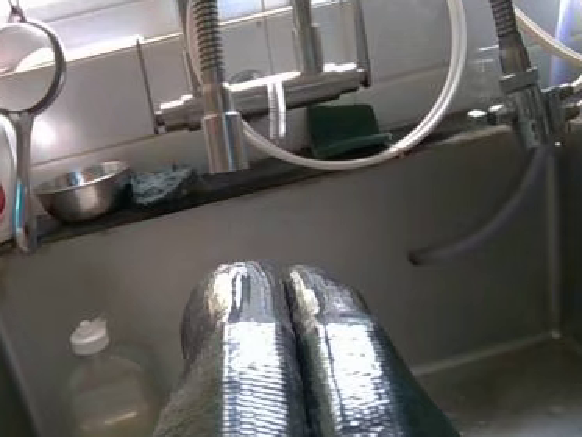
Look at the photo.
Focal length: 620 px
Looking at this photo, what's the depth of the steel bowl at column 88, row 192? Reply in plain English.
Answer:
Looking through the camera, the steel bowl at column 88, row 192 is about 20 inches away.
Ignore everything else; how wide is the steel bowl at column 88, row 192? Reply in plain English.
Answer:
Width-wise, the steel bowl at column 88, row 192 comes in at 3 inches.
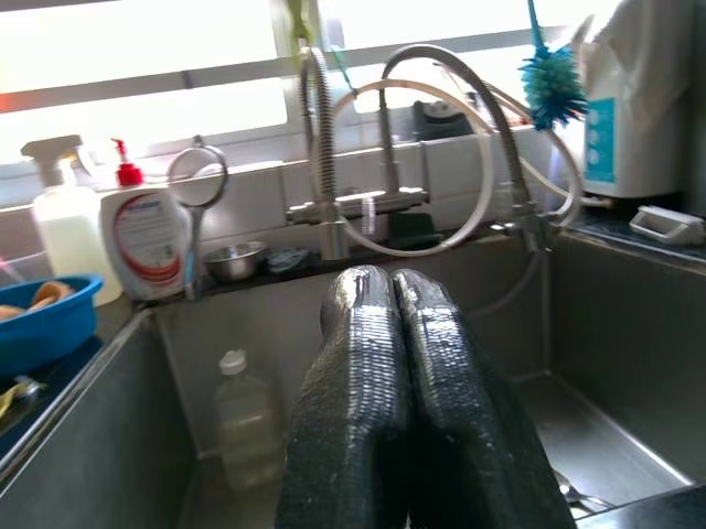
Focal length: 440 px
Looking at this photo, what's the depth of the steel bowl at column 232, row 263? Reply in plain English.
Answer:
Looking through the camera, the steel bowl at column 232, row 263 is about 21 inches away.
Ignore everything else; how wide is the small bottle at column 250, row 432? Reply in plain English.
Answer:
Width-wise, the small bottle at column 250, row 432 comes in at 3 inches.
